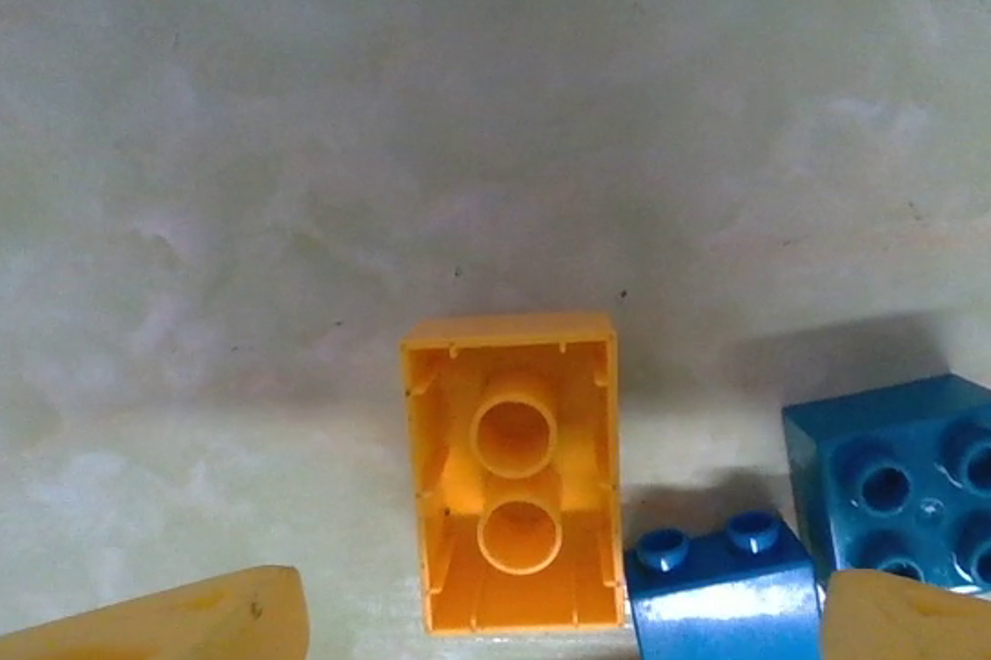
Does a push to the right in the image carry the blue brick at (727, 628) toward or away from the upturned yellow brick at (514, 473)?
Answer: away from
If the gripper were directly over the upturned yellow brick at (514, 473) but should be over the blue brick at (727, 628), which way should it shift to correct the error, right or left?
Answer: right
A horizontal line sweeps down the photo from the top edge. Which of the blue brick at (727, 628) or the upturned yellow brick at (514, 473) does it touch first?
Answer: the upturned yellow brick
